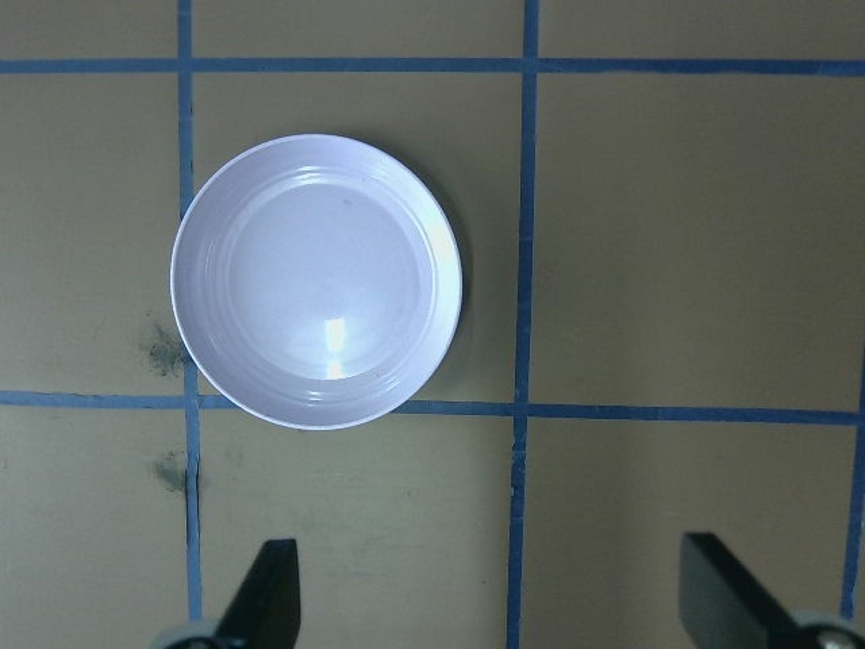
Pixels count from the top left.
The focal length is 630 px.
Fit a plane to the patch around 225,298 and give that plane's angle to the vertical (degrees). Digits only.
68
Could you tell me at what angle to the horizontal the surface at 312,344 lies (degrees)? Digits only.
0
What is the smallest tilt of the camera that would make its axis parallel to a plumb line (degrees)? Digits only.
7
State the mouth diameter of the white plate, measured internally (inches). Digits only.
7
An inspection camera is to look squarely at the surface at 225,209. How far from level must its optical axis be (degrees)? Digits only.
53
